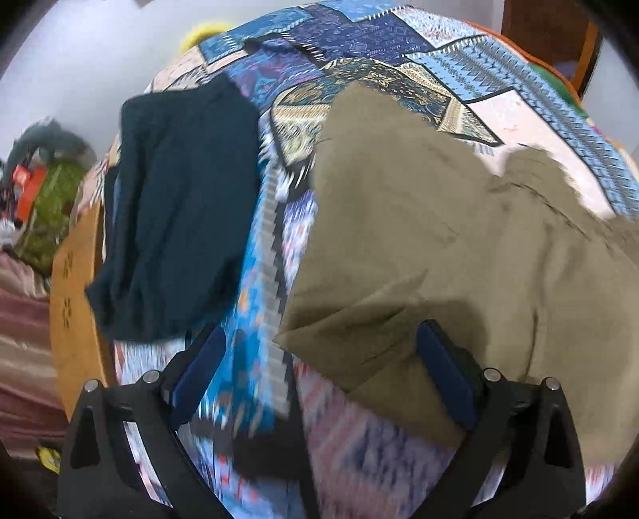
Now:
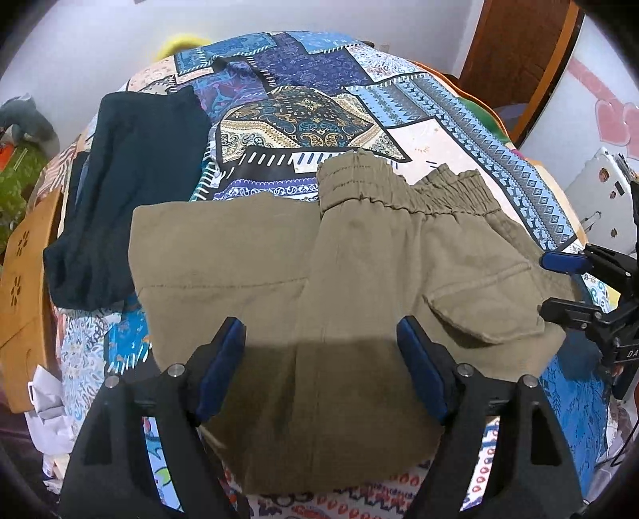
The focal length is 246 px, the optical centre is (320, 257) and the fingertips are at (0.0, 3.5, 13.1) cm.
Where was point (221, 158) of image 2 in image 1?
[283, 157]
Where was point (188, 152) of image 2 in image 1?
[237, 153]
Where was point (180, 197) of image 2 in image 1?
[239, 211]
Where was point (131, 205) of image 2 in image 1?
[179, 222]
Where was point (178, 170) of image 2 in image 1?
[229, 177]
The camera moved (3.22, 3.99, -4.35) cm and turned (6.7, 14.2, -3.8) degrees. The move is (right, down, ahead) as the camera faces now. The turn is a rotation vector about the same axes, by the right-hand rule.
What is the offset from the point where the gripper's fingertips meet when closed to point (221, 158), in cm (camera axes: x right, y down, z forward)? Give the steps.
In image 1: (283, 157)
Lens distortion: too large to triangulate
Depth ≈ 22.5 cm
Right of the camera ≈ -10.3 cm
Down from the camera ≈ -10.2 cm
Offset = (right, down, depth) − fingertips = (-10.3, -10.2, 22.5) − (0.0, 3.5, 13.1) = (-10.3, -13.7, 9.4) cm
Would closing now pinch that exact spot? no
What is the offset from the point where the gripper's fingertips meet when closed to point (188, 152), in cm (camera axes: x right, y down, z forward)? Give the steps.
In image 1: (237, 153)
Lens distortion: too large to triangulate
Depth ≈ 25.0 cm
Right of the camera ≈ -16.2 cm
Down from the camera ≈ -12.9 cm
Offset = (right, down, depth) − fingertips = (-16.2, -12.9, 25.0) − (0.0, 3.5, 13.1) = (-16.2, -16.4, 11.9) cm
Would closing now pinch that exact spot? no
